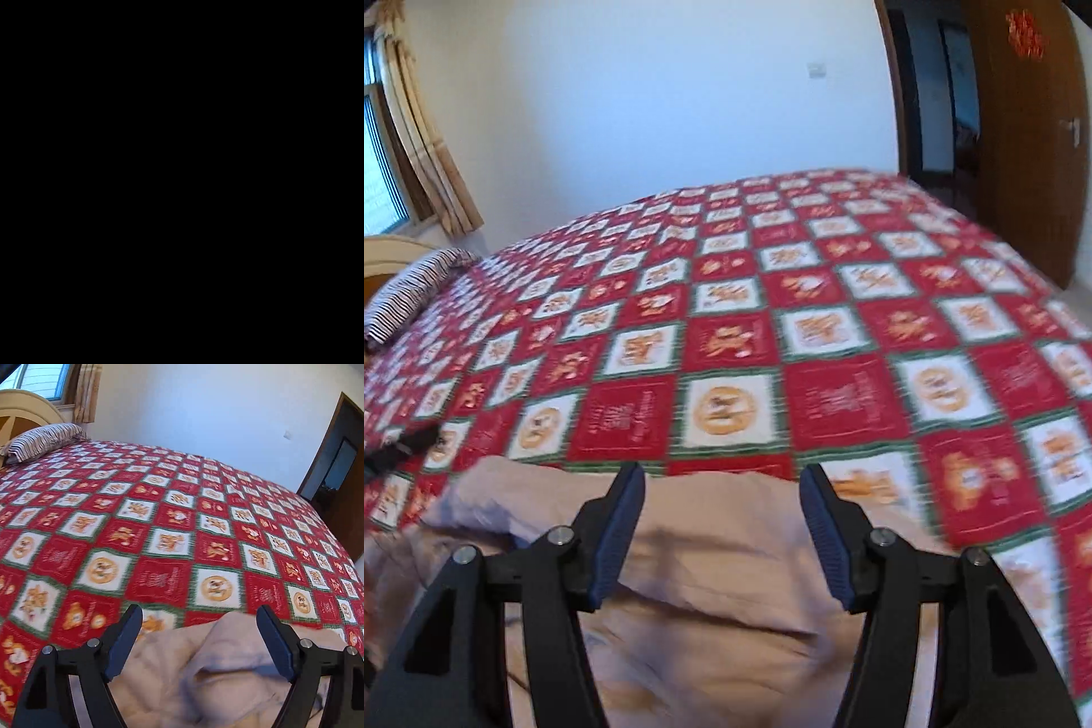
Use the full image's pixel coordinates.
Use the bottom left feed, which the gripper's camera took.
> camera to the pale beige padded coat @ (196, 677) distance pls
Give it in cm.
13.2 cm.
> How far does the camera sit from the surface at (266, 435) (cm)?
145.4 cm.
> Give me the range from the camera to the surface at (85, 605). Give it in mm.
218 mm.
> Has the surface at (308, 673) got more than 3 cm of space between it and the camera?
Yes.
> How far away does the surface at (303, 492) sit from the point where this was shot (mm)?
3203 mm.
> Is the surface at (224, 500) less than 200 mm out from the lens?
No.
